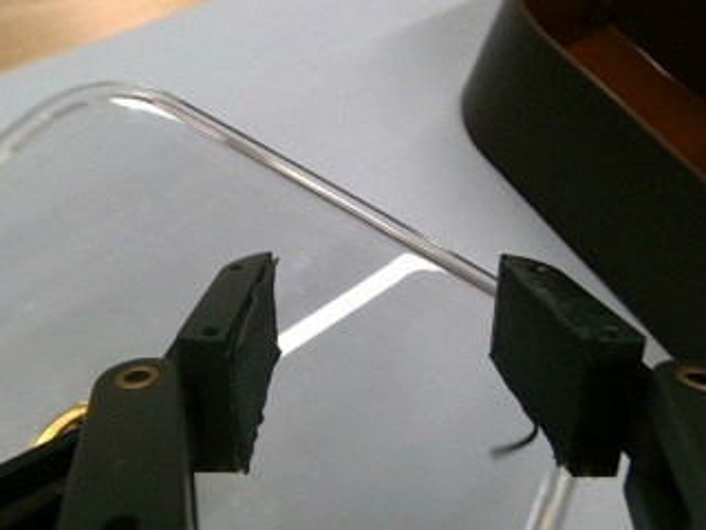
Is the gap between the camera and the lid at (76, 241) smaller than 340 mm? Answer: Yes
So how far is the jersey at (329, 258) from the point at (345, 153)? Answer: I can't find the jersey in this picture.
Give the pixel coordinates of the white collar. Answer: No white collar in view, so I can't say.
